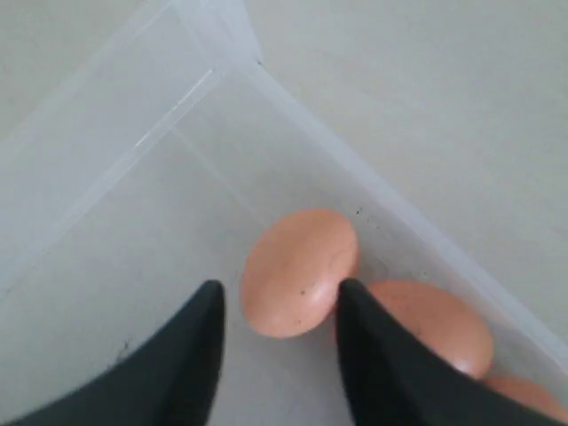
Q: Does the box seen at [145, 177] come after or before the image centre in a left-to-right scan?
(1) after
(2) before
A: (2)
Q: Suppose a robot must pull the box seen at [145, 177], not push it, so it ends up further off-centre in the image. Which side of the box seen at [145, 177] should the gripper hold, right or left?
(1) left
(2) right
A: (1)
